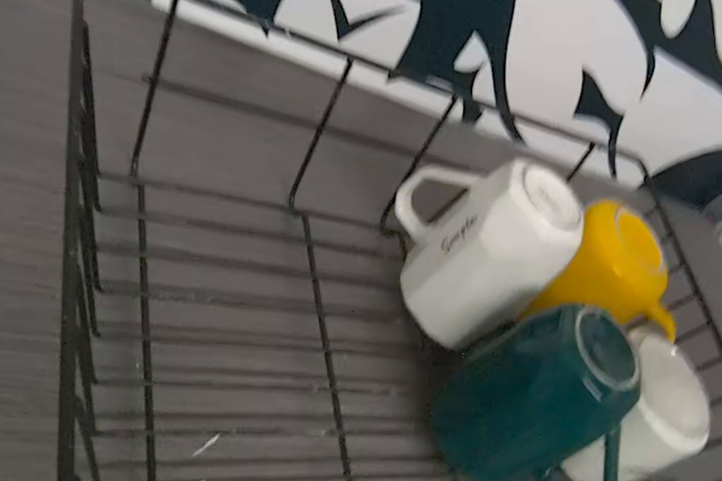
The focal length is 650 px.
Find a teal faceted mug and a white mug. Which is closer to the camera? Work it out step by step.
Teal faceted mug: at (539, 390), depth: about 35.3 cm
White mug: at (500, 244), depth: about 40.1 cm
Depths: 35.3 < 40.1
Closer: teal faceted mug
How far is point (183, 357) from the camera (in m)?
0.382
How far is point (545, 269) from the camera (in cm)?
40.7
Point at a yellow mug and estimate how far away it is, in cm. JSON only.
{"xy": [611, 277], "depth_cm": 44.6}
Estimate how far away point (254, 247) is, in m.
0.446
